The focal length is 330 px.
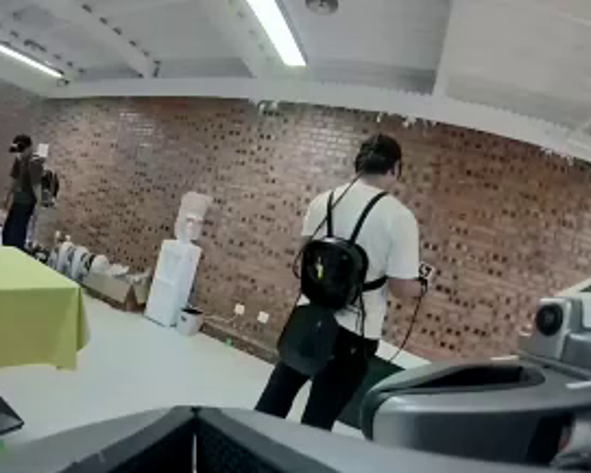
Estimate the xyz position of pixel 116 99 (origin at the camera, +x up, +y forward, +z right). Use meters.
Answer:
(1.884, 3.730, -2.244)

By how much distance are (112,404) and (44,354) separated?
78.4 cm

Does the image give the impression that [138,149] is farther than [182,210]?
Yes

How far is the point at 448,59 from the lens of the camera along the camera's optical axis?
2348 millimetres

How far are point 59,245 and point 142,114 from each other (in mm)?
2003

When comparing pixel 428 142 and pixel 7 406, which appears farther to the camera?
pixel 428 142

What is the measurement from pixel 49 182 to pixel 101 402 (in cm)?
255.1

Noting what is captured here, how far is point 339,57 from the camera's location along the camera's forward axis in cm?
301.5

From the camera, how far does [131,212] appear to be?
347.4 centimetres

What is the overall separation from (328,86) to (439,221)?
1.571 m

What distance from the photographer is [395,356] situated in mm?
2464

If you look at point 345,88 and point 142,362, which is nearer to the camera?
point 142,362

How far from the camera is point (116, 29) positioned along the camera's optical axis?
2.891 m

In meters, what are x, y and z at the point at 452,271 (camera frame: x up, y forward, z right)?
(-0.273, 2.773, 1.309)

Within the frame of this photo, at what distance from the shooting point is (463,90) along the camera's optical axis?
2.845 metres

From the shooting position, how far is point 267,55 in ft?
10.451

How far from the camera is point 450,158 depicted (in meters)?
2.849

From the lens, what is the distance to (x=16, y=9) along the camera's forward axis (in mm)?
2348

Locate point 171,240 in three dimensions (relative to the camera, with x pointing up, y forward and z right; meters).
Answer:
(-0.035, 3.008, -1.181)

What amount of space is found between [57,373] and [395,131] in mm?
3225

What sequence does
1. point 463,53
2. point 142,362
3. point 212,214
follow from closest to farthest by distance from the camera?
point 142,362 < point 463,53 < point 212,214

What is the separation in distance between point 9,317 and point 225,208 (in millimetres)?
2520

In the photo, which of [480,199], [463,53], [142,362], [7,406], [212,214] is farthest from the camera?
[212,214]
